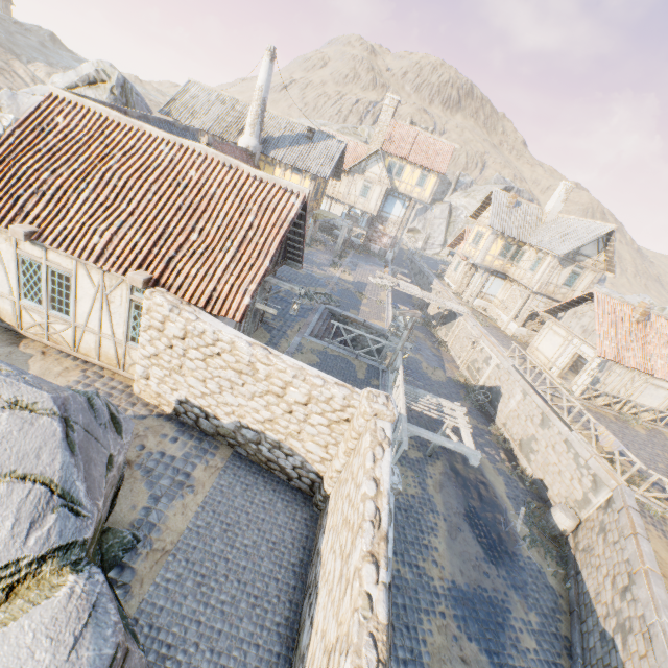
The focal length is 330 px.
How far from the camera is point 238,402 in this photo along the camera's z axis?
7.86 meters

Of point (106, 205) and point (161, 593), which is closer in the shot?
point (161, 593)

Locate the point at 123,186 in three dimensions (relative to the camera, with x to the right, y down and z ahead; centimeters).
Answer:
(-549, -386, 872)

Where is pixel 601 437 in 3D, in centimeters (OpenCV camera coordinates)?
(1171, 454, 1461)

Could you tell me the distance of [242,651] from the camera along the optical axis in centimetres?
521

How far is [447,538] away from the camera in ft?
40.6

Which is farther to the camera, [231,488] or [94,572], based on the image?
[231,488]

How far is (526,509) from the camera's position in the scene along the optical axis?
15.1 meters

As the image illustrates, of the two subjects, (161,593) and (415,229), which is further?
(415,229)

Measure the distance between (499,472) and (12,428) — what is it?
61.2 feet

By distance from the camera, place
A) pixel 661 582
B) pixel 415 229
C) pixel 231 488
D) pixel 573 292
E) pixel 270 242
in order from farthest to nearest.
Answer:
1. pixel 415 229
2. pixel 573 292
3. pixel 661 582
4. pixel 270 242
5. pixel 231 488

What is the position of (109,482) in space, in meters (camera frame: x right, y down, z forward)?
(-3.18, 2.10, 4.72)

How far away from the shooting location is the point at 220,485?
7453 millimetres

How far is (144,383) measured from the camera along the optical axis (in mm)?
8602

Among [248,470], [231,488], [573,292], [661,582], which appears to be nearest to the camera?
[231,488]

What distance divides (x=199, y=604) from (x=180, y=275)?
6.66 meters

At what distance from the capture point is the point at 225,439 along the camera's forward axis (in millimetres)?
8414

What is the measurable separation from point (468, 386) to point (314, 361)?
1538 cm

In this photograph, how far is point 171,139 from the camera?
9.38 m

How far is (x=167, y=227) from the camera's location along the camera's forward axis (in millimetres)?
8523

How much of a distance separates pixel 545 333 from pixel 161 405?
82.6 ft

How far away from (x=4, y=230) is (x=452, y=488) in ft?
57.1

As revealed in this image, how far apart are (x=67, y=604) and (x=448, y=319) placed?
31303mm
